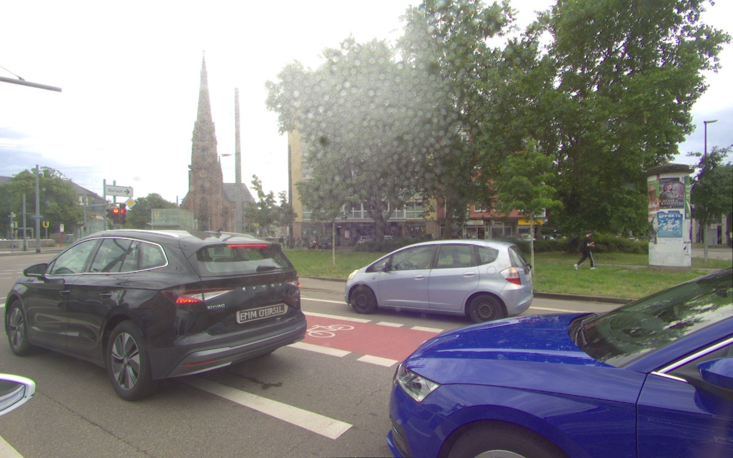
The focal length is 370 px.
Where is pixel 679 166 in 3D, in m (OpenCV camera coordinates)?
(12.29, -2.61, 14.74)

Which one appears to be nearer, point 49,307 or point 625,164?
point 49,307

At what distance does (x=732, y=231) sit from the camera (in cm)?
5046

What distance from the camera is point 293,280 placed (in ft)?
14.2

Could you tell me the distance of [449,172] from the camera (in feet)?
86.2

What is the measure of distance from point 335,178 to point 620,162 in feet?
60.8

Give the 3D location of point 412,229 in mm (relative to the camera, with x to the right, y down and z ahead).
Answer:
(6153, -866, 51282)

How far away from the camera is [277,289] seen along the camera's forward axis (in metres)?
4.04

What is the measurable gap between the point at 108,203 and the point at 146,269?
2099 inches

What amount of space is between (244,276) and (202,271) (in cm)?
40

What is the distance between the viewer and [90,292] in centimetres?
385

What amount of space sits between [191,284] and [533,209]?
41.8 feet

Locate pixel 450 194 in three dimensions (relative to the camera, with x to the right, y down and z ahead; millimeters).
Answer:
(6902, -3341, 30946)

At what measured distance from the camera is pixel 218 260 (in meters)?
3.64

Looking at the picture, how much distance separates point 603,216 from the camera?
78.5 feet

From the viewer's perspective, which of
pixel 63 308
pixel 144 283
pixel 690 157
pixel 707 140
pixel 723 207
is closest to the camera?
pixel 144 283

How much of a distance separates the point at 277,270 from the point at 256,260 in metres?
0.78

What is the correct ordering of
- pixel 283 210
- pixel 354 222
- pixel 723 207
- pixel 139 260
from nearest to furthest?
1. pixel 139 260
2. pixel 723 207
3. pixel 283 210
4. pixel 354 222

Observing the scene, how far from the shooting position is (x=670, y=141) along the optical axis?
22.6 metres

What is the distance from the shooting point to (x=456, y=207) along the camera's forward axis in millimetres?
35271

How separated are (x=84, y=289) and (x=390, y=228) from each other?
157 ft

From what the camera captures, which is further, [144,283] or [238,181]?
[238,181]

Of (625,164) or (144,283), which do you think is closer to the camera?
(144,283)
